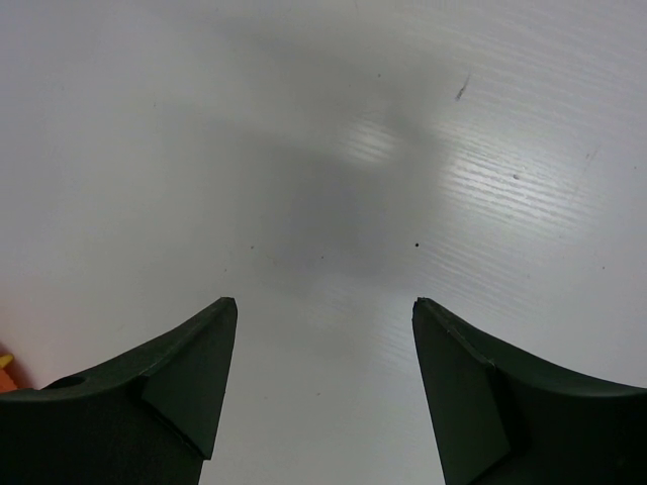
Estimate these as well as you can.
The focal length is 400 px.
<question>At what distance from the camera does pixel (484,401) appear?</question>
<answer>About 83 mm</answer>
<question>Distance of pixel (481,116) from the lens?</question>
<answer>About 219 mm</answer>
<question>depth from camera for pixel (118,176)</question>
<answer>About 266 mm</answer>
<question>Need depth of pixel (157,220) from the camera.</question>
<answer>About 270 mm</answer>
<question>Give the depth of pixel (515,165) relative to the camera.</question>
<answer>About 222 mm</answer>
